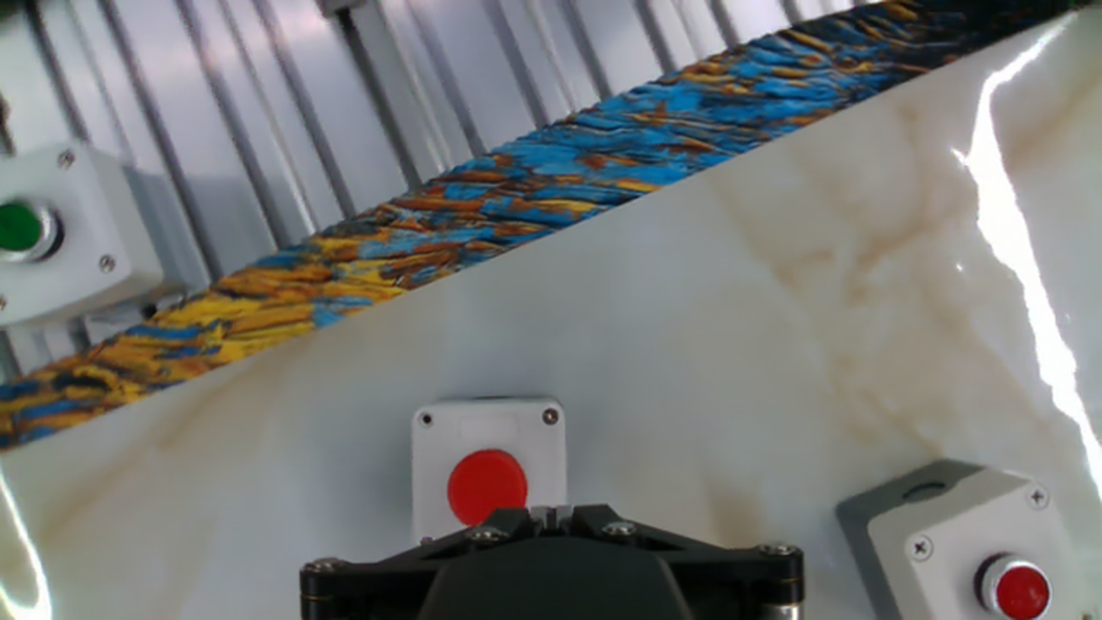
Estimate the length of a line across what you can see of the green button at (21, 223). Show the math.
Physical size ≈ 2.1 cm
Endpoints: (21, 202), (21, 250)
Size in the image = 250 − 202 = 48 px
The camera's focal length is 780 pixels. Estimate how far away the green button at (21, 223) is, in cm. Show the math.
Distance = focal length × physical size / size in the image = 780 × 2.1 / 48 = 34.1 cm
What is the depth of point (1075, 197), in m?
0.455
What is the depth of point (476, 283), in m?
0.437
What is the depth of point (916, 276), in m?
0.449
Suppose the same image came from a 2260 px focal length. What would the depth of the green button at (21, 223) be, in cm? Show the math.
Distance = focal length × physical size / size in the image = 2260 × 2.1 / 48 = 98.9 cm
